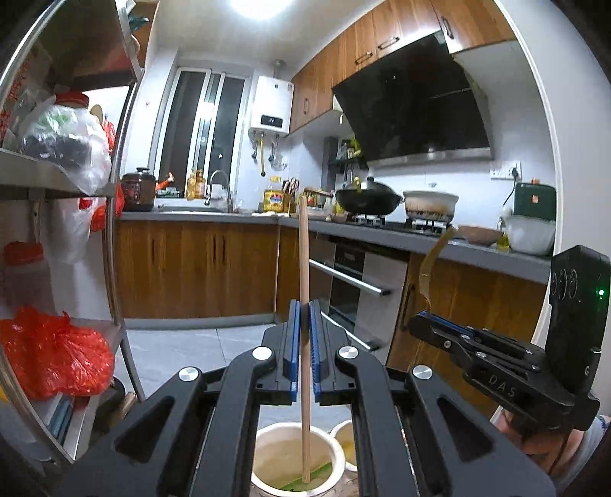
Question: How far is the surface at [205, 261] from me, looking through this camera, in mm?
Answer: Measured from the camera, the surface at [205, 261] is 1402 mm away.

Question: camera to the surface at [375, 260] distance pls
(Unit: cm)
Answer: The camera is separated from the surface at [375, 260] by 78.1 cm.

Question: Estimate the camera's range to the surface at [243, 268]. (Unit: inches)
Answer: The distance from the camera to the surface at [243, 268] is 59.9 in.

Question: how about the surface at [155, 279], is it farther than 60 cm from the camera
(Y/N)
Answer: Y

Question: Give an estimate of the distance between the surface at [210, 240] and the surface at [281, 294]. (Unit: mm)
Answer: Taking depth into account, the surface at [210, 240] and the surface at [281, 294] are 589 mm apart.

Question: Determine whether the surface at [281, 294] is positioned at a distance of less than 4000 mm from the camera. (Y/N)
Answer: Y

